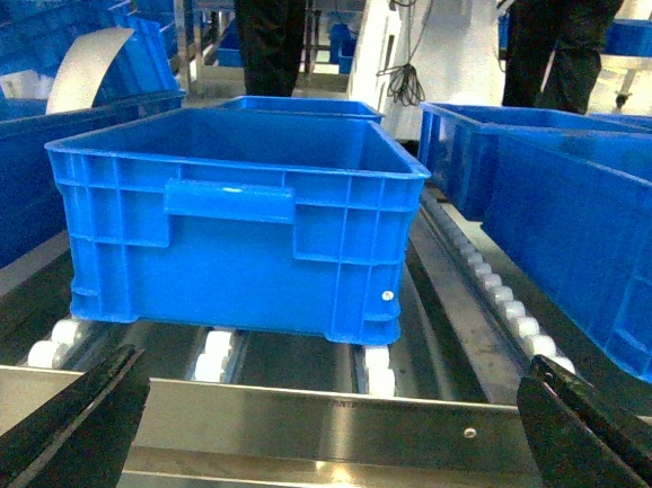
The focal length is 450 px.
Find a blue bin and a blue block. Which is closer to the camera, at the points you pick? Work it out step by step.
Blue bin: pixel (252, 220), depth ≈ 36.1 cm
Blue block: pixel (460, 135), depth ≈ 84.6 cm
Depths: 36.1 < 84.6
Closer to the camera: blue bin
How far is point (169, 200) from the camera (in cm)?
36.3
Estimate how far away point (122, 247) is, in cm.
39.5
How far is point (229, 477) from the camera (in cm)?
37.0
